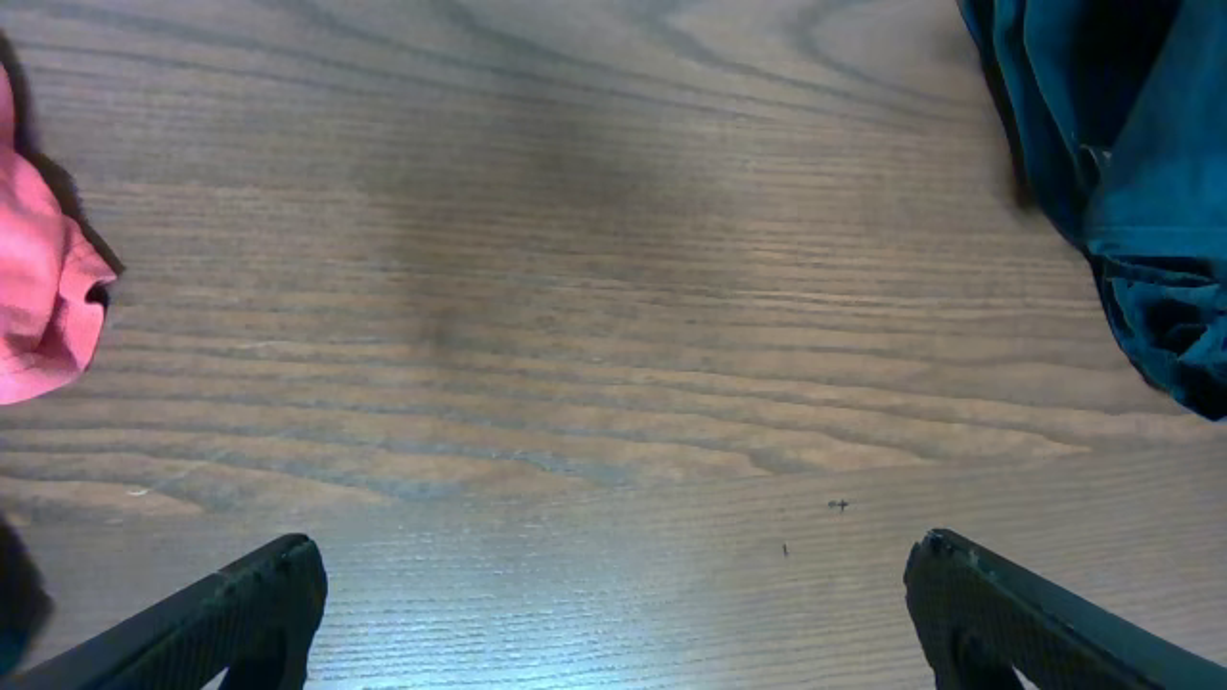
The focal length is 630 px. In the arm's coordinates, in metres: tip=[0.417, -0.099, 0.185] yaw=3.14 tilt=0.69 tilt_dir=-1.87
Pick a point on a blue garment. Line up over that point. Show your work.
Blue garment: pixel (1105, 68)
Going straight down, the gripper lands at: (514, 504)
Gap right in the image ~ 0.311 m
Gap up in the image ~ 0.236 m
Image right, in the arm's axes = (cos(yaw), sin(yaw)) = (cos(3.14), sin(3.14)) = (-1.000, 0.002)
Image up, in the arm's axes = (-sin(yaw), cos(yaw)) = (-0.002, -1.000)
Move = gap right * image right + gap up * image up = 0.311 * (-1.000, 0.002) + 0.236 * (-0.002, -1.000) = (-0.311, -0.235) m
Target = tip + move = (0.417, -0.099) + (-0.311, -0.235) = (0.106, -0.334) m
Distance to move = sqrt((-0.311)**2 + (-0.235)**2) = 0.390 m
Lined up to begin with (within 0.02 m)? 0.390 >= 0.02, so no
